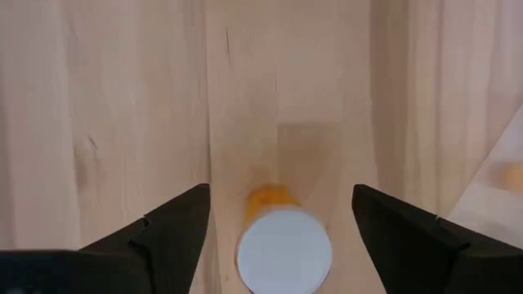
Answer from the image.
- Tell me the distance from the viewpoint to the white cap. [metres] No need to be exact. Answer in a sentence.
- I'd estimate 0.12 m.
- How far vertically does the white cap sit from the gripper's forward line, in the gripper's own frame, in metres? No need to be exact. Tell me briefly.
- Roughly 0.03 m down.
